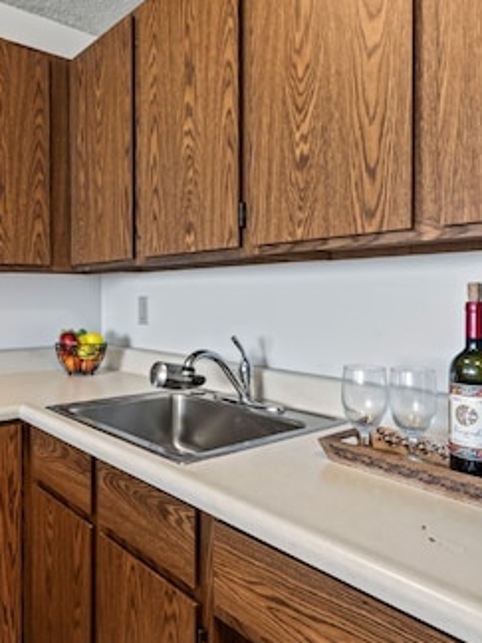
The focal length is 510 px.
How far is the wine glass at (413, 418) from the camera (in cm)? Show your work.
Endpoints: (413, 366), (413, 459)
True span ≈ 18.6 cm
Apparent span = 459 − 366 = 93 px
Distance from the camera = focal length × true span ÷ apparent span = 510 × 18.6 ÷ 93 = 102.0 cm
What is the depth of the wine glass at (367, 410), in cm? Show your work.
Endpoints: (364, 365), (364, 445)
True span ≈ 16.9 cm
Apparent span = 445 − 365 = 80 px
Distance from the camera = focal length × true span ÷ apparent span = 510 × 16.9 ÷ 80 = 107.7 cm
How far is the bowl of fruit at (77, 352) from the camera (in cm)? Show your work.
Endpoints: (55, 351), (106, 351)
True span ≈ 21.4 cm
Apparent span = 106 − 55 = 51 px
Distance from the camera = focal length × true span ÷ apparent span = 510 × 21.4 ÷ 51 = 214.0 cm
